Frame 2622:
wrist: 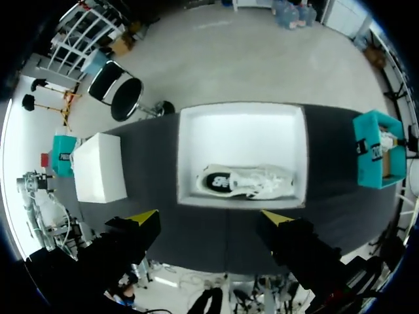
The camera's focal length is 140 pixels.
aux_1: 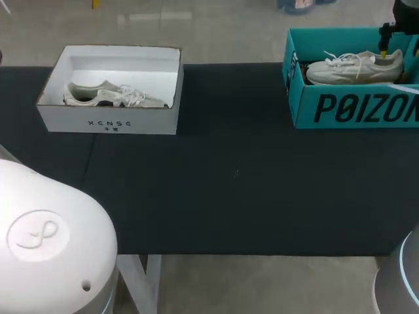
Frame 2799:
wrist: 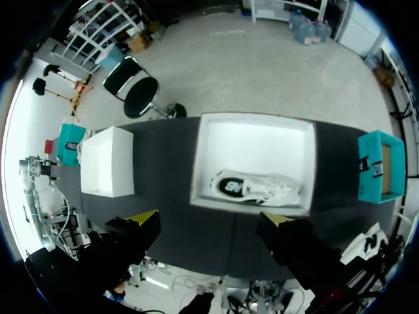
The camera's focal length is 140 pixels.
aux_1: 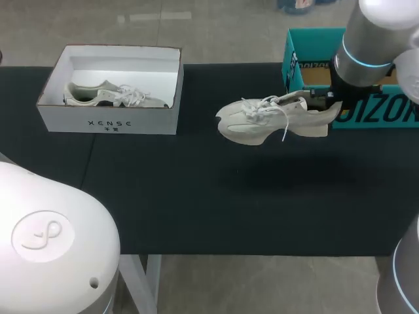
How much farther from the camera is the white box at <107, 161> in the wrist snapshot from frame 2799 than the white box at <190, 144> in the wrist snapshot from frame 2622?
18.5 cm
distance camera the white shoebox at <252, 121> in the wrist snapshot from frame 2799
44.4 cm
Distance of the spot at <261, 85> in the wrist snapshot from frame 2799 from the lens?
121.3 cm
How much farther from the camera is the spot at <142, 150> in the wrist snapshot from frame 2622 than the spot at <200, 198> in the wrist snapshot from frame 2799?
7.5 cm
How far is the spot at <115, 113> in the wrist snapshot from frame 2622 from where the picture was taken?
86.3 cm
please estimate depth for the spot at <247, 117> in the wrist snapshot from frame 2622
44.5 cm
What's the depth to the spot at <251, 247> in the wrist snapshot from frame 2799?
44.3 cm
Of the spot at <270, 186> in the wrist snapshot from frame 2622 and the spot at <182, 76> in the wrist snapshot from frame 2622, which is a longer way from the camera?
The spot at <182, 76> in the wrist snapshot from frame 2622
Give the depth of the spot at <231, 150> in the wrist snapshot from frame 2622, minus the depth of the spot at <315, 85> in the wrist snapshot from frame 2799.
-59.2 cm
